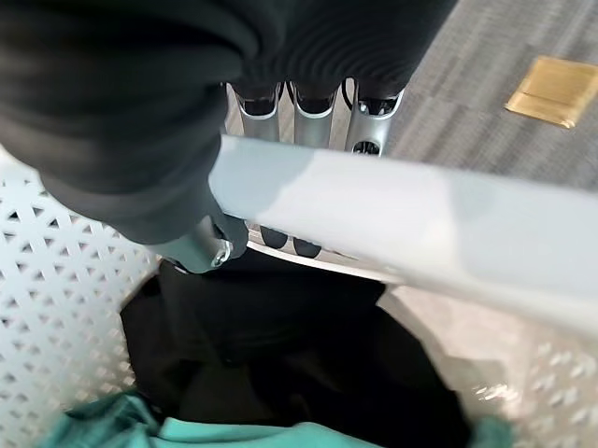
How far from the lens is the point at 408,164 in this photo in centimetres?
7.6

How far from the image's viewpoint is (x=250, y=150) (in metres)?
0.086

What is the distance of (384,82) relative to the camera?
0.086 m

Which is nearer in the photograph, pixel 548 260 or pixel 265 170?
pixel 548 260

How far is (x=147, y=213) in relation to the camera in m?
0.070

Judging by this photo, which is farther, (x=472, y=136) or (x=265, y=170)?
(x=472, y=136)

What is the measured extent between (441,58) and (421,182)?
691 mm

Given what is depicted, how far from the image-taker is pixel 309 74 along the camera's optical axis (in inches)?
2.99

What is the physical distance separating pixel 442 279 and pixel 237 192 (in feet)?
0.193

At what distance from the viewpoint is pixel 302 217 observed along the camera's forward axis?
8.2 cm

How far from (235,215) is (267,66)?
0.136ft

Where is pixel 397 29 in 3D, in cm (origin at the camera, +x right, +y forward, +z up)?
(2.4, 6.3, 4.4)

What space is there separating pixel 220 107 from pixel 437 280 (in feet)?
0.216

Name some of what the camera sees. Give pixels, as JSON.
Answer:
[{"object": "black garment", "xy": [281, 345]}]

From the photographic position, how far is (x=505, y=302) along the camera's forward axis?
0.221ft

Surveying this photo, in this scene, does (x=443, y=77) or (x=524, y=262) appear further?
(x=443, y=77)

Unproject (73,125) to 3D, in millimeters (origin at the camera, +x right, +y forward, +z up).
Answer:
(-35, 48, 18)

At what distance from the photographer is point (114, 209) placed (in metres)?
0.067
